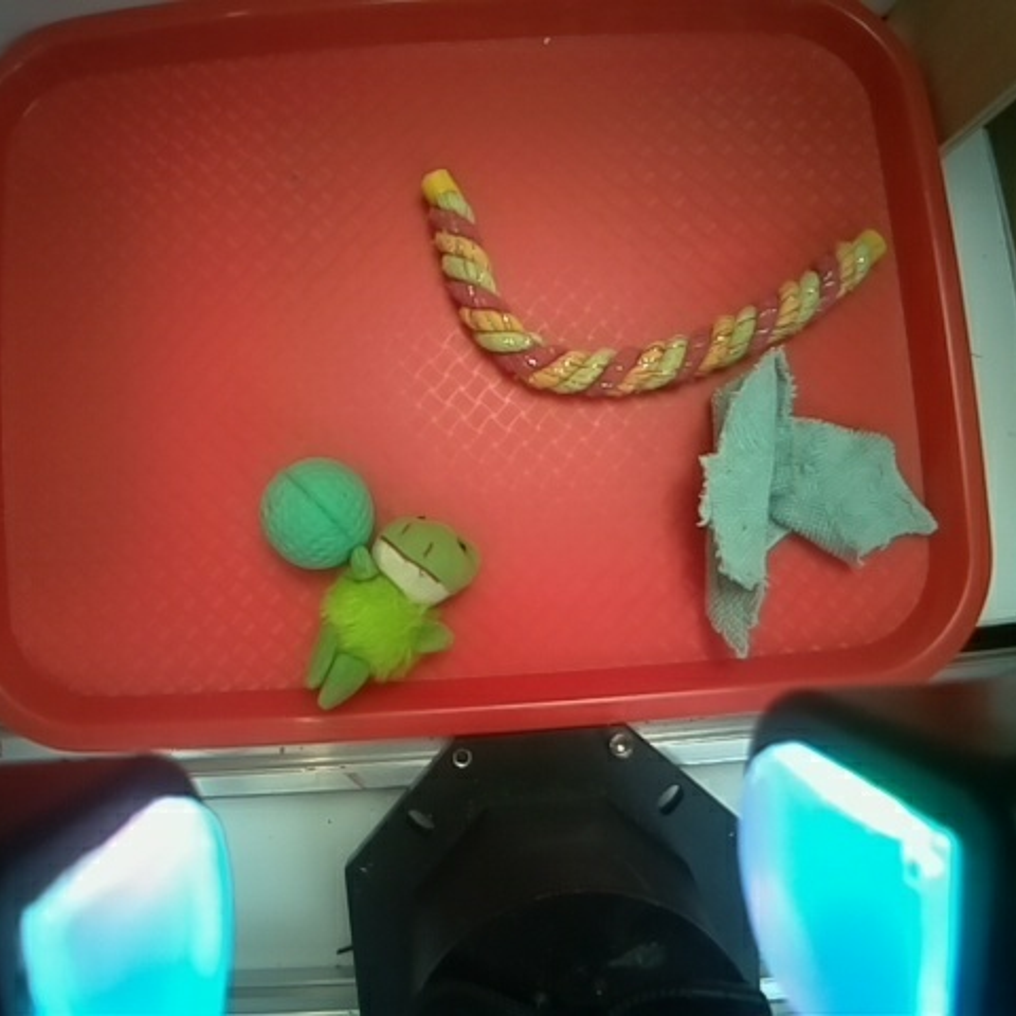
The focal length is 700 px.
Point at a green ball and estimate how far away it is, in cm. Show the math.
Location: (314, 513)
Opposite edges: (261, 514), (373, 514)
Size in pixels = 373 - 261 = 112 px
Real size ≈ 3.8 cm
Distance = focal length · real size / size in pixels = 700 · 3.8 / 112 = 23.8 cm
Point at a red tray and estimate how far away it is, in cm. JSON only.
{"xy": [166, 255], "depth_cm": 26.9}
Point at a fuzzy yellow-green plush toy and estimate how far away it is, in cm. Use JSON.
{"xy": [388, 610], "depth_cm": 24.1}
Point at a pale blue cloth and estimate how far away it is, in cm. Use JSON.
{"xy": [786, 494], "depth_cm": 25.8}
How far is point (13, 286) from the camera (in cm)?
26.8
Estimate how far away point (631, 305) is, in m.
0.27
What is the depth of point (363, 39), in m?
0.27
